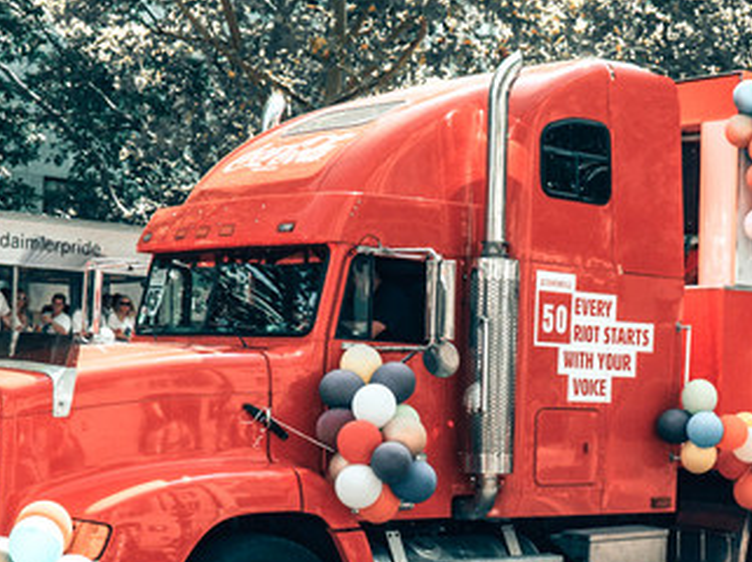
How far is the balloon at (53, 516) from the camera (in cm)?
618.0
